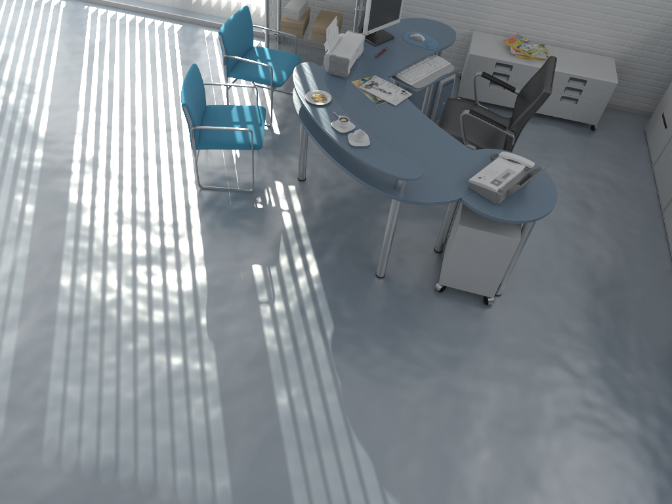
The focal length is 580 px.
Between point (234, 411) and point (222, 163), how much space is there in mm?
2034

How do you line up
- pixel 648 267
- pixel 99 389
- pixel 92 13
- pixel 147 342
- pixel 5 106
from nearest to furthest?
1. pixel 99 389
2. pixel 147 342
3. pixel 648 267
4. pixel 5 106
5. pixel 92 13

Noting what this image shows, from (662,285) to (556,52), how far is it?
2.24 meters

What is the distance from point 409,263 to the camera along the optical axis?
153 inches

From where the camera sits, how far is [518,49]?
4.89 meters

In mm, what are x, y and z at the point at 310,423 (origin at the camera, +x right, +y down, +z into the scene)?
(-133, 905, 3068)

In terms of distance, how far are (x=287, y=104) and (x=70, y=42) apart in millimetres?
2159

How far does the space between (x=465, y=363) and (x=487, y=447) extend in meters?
0.50

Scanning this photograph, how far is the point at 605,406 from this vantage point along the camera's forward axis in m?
3.29

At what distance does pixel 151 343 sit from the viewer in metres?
3.31

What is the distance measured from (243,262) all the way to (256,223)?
363 mm

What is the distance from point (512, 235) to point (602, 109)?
7.88 ft

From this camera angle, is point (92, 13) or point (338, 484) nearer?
point (338, 484)

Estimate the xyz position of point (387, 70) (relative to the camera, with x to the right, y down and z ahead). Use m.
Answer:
(0.36, -1.27, 4.06)

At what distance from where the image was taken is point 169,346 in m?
3.30

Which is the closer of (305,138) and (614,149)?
(305,138)

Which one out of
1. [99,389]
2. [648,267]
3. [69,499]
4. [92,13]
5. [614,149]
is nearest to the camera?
[69,499]

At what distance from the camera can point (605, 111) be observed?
5350 millimetres

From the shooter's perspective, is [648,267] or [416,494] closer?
[416,494]

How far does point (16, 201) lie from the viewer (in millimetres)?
3961

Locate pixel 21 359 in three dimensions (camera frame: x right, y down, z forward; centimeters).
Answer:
(-172, 58, 317)

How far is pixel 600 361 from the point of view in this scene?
3.49m

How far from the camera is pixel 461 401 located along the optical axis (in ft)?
10.6
